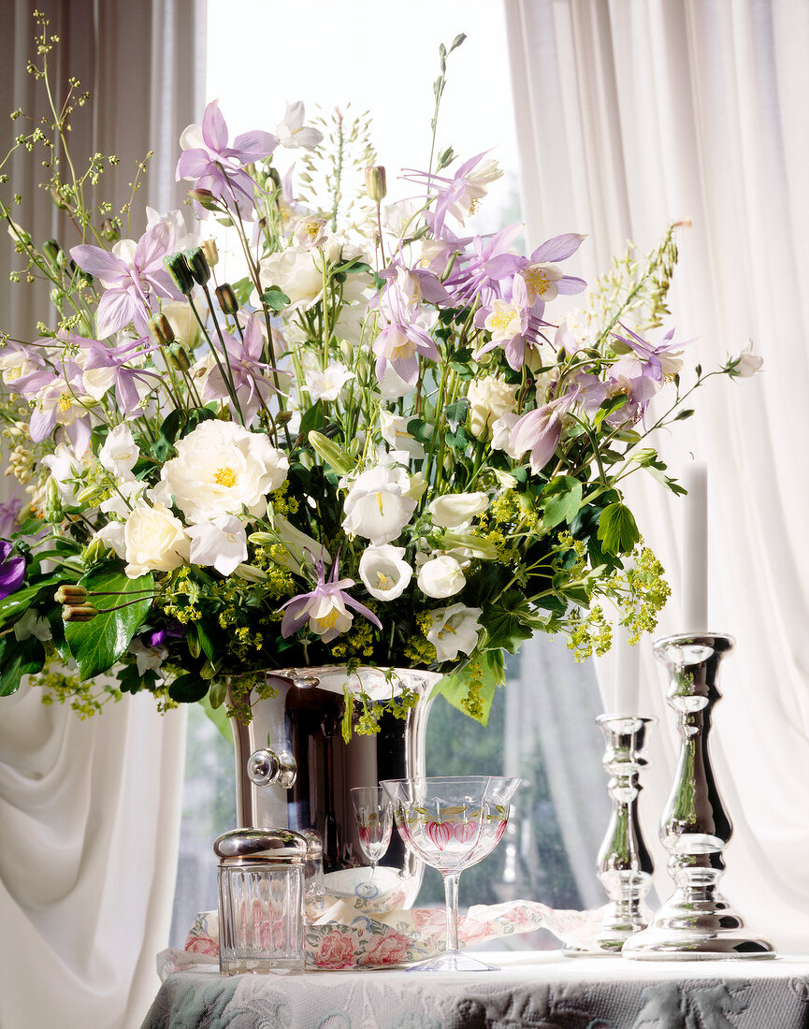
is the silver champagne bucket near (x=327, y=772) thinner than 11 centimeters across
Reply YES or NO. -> NO.
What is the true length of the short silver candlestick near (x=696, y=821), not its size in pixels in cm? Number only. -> 26
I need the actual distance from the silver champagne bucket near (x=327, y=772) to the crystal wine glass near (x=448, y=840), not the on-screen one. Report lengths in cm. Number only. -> 13
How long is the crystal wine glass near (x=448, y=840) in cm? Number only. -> 14
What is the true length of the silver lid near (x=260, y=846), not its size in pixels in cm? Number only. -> 7
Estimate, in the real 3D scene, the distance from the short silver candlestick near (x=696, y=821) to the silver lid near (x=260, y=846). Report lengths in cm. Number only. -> 35
